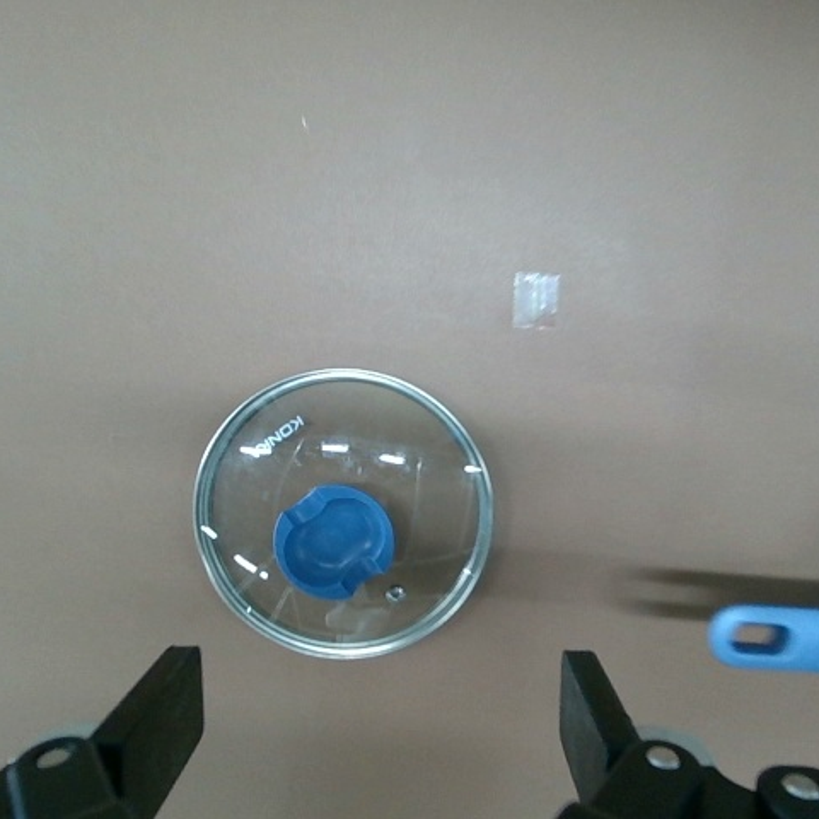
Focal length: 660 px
Would you mind estimating how wide the blue knob at (335, 538) is in centimeters? Digits only.
Answer: 5.9
